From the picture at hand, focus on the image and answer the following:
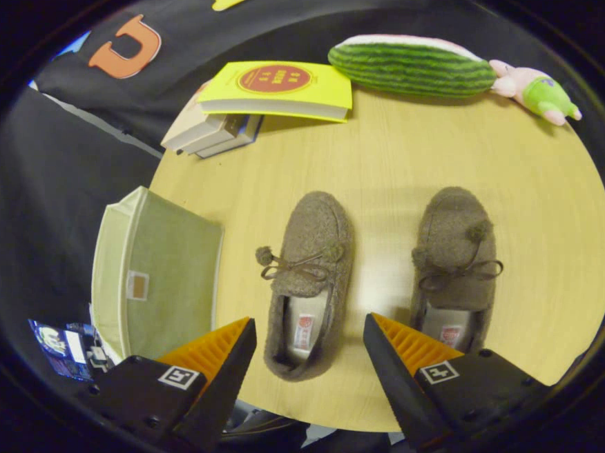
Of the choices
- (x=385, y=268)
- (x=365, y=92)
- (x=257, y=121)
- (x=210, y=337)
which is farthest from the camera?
(x=257, y=121)

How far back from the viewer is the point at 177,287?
27.6 centimetres

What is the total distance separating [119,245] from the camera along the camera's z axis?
32.8 cm

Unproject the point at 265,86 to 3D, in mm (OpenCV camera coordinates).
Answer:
(-65, -281, 309)

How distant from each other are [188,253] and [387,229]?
0.929 ft

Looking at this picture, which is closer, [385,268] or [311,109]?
[385,268]

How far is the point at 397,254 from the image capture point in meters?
0.240

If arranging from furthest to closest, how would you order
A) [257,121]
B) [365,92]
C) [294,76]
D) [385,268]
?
[257,121] > [365,92] > [294,76] > [385,268]

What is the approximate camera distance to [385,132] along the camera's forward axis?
311mm

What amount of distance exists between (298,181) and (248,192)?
9.7cm

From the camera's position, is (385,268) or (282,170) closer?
(385,268)

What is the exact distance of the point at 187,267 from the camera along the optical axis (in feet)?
0.977

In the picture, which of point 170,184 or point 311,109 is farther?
point 170,184

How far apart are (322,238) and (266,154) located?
0.263 meters

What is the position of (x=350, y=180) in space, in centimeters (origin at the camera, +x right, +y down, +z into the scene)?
(6.8, -7.4, 30.4)

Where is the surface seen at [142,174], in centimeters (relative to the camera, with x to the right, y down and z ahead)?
(-78.3, -29.4, 85.0)

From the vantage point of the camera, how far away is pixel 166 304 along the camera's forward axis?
0.251 metres

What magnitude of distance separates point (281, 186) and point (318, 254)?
0.587ft

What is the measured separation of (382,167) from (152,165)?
3.547 ft

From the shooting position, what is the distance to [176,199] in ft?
1.612

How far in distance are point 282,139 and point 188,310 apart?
1.269ft

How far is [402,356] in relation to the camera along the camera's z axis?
81mm

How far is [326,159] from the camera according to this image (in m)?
0.337
